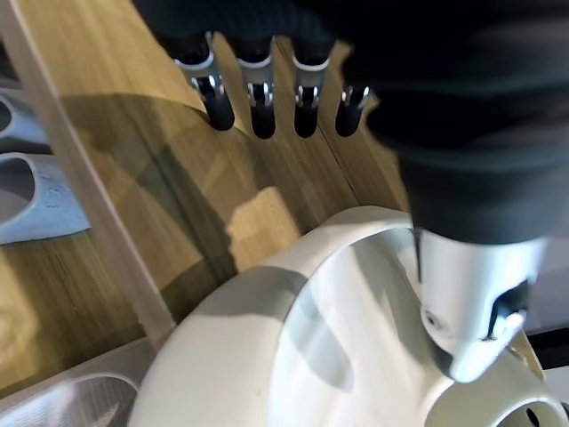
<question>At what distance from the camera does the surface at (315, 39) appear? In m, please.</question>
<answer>0.066 metres</answer>
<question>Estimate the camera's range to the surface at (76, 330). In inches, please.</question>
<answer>13.6 inches</answer>
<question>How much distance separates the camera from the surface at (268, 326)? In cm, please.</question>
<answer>10.0 centimetres</answer>
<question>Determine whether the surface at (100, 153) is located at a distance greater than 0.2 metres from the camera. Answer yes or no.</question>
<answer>no</answer>
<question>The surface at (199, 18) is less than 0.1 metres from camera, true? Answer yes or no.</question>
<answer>yes</answer>
